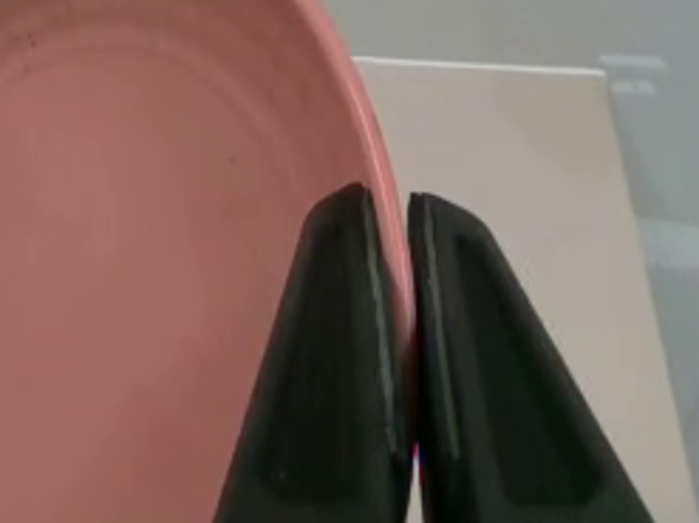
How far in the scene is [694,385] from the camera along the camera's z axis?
0.983 metres

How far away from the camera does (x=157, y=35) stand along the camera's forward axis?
17.1 cm

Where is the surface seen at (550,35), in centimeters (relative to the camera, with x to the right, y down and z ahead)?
(15.8, -18.1, 73.9)

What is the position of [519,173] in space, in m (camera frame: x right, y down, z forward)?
(0.122, -0.064, 0.678)

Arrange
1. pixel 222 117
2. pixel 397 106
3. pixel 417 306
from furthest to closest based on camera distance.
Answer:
pixel 397 106 → pixel 222 117 → pixel 417 306

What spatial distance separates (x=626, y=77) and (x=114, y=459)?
26.56 inches

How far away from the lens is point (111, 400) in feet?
0.564

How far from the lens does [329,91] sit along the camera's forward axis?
137mm

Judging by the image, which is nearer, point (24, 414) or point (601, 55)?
point (24, 414)

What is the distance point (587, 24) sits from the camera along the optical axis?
72.9cm

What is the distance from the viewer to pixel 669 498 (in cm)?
45.9

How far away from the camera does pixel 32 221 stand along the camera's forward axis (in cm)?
18.8

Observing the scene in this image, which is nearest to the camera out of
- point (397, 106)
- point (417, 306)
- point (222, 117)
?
point (417, 306)

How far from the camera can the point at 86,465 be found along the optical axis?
0.172 m

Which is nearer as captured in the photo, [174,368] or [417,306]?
[417,306]

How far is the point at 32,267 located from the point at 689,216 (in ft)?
2.482

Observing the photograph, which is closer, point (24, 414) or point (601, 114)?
point (24, 414)

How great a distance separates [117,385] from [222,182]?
44 mm

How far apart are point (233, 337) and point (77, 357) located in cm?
4.0

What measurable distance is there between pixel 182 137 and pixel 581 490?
10.7 centimetres

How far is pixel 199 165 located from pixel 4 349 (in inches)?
2.39

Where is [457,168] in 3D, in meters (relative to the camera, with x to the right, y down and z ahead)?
(0.077, -0.069, 0.681)

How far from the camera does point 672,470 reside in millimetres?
472
